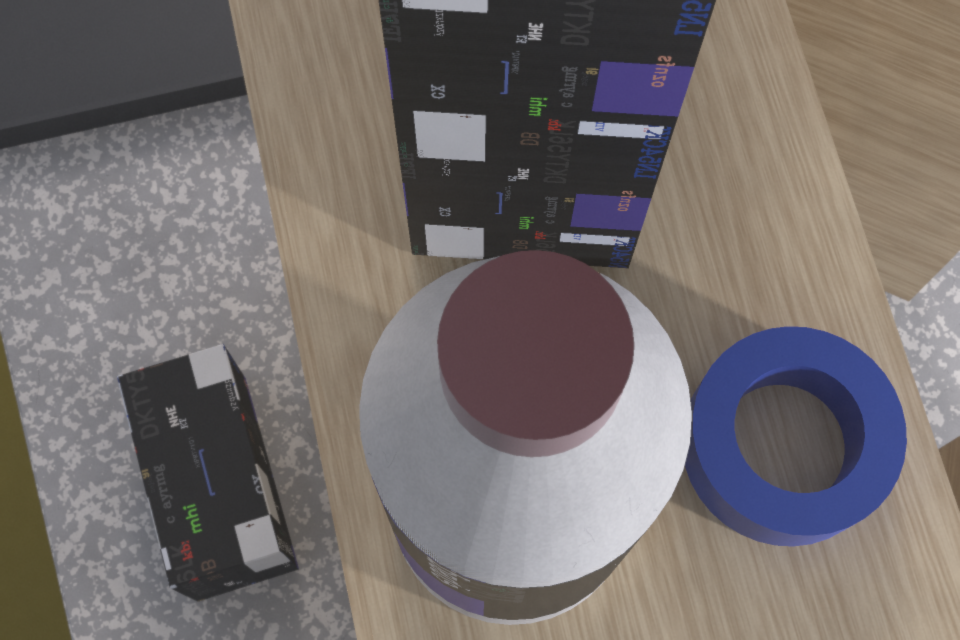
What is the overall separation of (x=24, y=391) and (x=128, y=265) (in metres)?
0.097

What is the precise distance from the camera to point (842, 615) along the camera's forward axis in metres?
0.334

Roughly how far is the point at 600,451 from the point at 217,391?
52.4 cm

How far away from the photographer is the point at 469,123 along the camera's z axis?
0.924 ft

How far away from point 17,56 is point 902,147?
0.549 meters

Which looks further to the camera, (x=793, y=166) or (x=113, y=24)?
(x=113, y=24)

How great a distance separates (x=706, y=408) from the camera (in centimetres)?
33.0

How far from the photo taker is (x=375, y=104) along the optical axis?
376 millimetres

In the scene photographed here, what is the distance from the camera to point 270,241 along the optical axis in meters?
0.825

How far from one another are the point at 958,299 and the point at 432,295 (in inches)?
25.36

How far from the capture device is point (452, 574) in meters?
0.258

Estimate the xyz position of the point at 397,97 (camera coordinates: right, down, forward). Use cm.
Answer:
(-1.7, -4.5, 27.2)

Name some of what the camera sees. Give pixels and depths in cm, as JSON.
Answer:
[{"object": "bottle", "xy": [522, 432], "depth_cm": 19.9}]

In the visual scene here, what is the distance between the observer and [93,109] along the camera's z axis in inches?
32.45

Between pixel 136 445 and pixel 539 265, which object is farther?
pixel 136 445

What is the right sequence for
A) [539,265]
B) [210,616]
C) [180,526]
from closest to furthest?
[539,265], [180,526], [210,616]

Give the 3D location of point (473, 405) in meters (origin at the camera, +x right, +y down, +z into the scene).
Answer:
(-0.001, 0.013, 0.201)

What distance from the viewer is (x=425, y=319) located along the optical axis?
237mm
